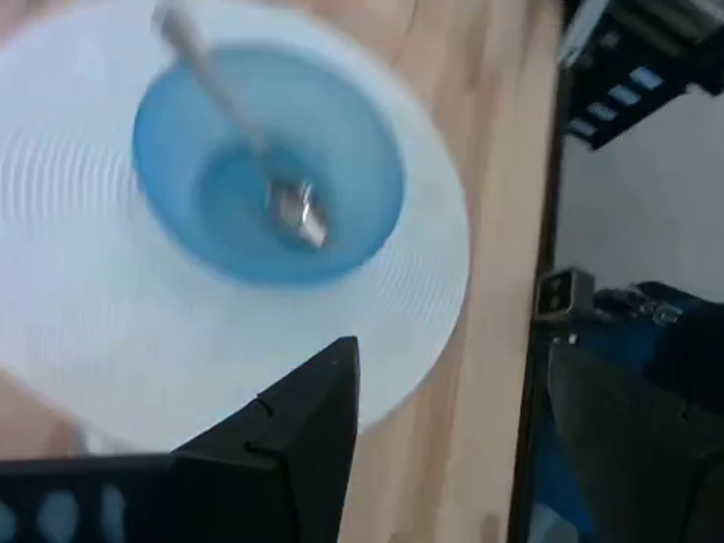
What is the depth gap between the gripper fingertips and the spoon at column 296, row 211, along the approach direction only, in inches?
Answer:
Close to 11.0 inches.
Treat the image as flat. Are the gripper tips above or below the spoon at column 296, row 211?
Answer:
The gripper tips appear below the spoon at column 296, row 211 in the image.
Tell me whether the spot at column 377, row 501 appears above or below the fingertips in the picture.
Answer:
The spot at column 377, row 501 appears below the fingertips in the picture.
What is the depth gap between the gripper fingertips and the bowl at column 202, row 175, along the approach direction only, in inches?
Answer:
Close to 10.5 inches.
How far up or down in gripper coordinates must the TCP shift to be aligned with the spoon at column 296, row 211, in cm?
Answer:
The gripper should go 2.7 centimetres down.
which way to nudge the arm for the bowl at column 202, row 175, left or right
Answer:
Should be left.
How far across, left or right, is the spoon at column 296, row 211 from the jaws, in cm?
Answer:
It comes to 10.4 centimetres to the left.
